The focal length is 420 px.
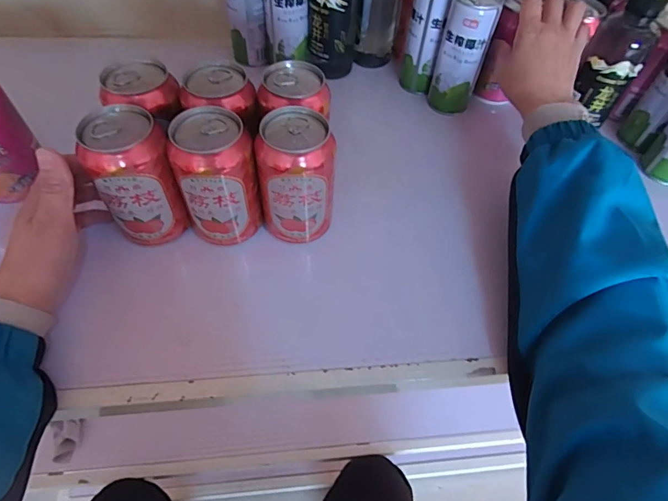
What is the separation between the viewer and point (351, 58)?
54.8 cm

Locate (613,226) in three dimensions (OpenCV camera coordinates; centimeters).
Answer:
(20.9, -1.8, 30.6)

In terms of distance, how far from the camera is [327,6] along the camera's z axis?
0.47 m

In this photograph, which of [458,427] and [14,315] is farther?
[458,427]

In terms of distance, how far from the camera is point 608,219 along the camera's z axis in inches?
12.17

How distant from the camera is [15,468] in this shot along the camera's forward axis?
0.27m

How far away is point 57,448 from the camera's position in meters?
0.60

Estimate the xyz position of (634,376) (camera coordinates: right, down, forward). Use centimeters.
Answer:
(17.6, 7.4, 24.1)

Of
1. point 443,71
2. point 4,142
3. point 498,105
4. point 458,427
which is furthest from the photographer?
point 458,427

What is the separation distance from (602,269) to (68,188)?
1.267 ft

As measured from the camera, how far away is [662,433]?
209 mm

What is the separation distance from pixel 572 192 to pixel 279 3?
377 mm

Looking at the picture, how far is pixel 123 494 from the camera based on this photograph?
0.58 m

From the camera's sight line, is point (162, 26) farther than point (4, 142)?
Yes

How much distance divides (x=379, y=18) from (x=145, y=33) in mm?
316

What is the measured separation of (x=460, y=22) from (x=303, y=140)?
0.25 metres

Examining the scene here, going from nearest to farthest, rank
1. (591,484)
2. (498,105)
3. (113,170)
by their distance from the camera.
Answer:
(591,484)
(113,170)
(498,105)

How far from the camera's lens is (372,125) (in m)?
0.64

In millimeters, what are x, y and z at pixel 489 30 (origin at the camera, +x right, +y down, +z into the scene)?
(165, -233, 435)

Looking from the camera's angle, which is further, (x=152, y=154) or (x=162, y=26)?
(x=162, y=26)

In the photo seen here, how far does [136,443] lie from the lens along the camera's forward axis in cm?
65.4

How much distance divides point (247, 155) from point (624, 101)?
488 mm

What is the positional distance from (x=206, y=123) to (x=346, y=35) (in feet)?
0.88
